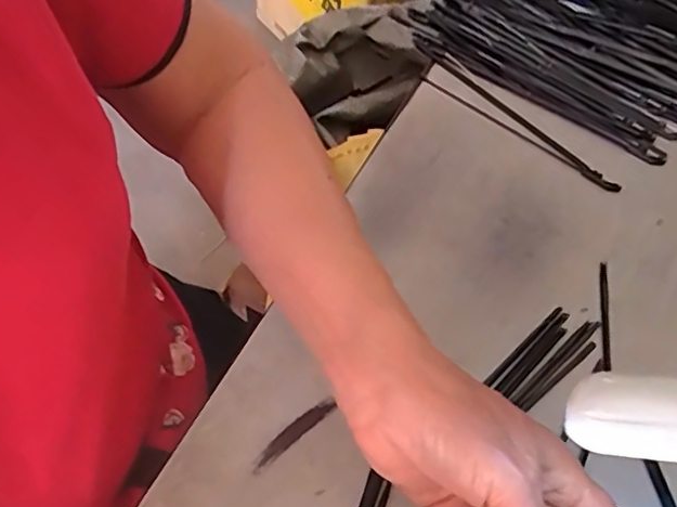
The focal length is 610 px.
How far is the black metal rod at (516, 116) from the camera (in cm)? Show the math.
Edges: (434, 57), (616, 192)
Physical span ≈ 15.9 cm
Apparent span = √((616 − 434)² + (192 − 57)²) = 227 px
Depth = focal length × physical span ÷ apparent span = 610 × 15.9 ÷ 227 = 42.7 cm
